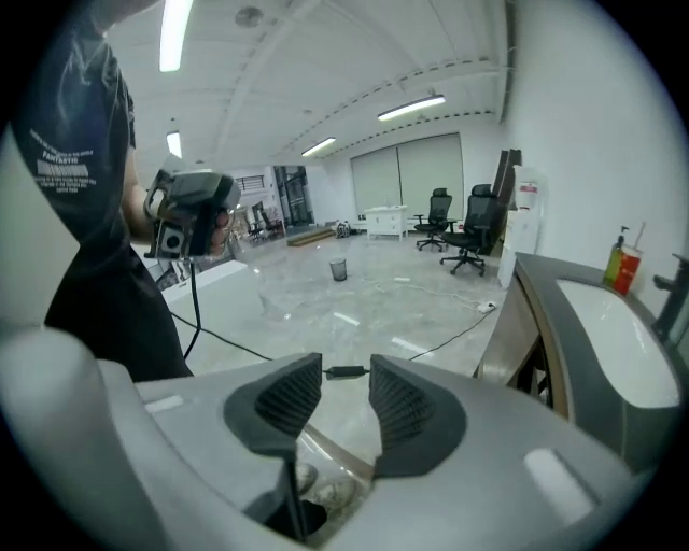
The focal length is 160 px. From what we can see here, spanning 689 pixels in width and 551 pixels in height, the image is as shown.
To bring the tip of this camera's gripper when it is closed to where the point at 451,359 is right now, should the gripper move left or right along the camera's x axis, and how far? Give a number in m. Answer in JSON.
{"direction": "right", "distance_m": 0.686}

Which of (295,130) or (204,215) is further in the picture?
(295,130)

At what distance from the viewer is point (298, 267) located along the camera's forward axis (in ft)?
8.487

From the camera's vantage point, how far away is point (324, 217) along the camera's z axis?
5076 mm

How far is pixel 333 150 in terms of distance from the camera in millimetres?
3997

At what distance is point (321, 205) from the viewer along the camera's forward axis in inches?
193.77

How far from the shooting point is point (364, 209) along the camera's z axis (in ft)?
15.255

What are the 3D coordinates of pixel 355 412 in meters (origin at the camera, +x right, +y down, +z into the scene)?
(0.059, 0.693, 0.649)

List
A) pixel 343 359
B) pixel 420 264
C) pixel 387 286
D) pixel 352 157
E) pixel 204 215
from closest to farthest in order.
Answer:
pixel 204 215, pixel 343 359, pixel 387 286, pixel 420 264, pixel 352 157

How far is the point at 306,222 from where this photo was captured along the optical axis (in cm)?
511.0

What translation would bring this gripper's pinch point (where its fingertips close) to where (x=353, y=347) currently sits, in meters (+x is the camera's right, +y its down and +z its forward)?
(0.075, 0.460, 0.948)

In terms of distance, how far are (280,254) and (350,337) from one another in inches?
113.97

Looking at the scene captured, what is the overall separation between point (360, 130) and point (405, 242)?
290.4 centimetres

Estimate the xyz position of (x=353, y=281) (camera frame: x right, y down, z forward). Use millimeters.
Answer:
(120, 102, 1959)

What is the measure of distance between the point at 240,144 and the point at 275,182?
2.260 m

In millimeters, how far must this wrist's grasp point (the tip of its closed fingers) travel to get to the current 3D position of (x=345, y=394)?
879

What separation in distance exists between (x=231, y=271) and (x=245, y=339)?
1.998ft

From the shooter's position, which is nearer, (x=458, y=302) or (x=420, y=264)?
(x=458, y=302)

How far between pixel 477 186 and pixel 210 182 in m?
2.586

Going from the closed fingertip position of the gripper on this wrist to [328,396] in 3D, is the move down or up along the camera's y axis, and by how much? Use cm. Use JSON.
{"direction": "down", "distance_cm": 61.5}

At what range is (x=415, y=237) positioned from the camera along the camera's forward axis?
12.263 feet

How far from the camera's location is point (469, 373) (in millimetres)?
708

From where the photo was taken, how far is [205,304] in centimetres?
109.7

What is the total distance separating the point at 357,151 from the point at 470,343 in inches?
194.16

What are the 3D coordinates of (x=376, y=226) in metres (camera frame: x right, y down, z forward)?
(0.776, -1.118, 3.730)

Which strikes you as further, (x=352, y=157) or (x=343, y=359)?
(x=352, y=157)

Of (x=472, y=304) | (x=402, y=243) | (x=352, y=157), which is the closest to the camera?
(x=472, y=304)
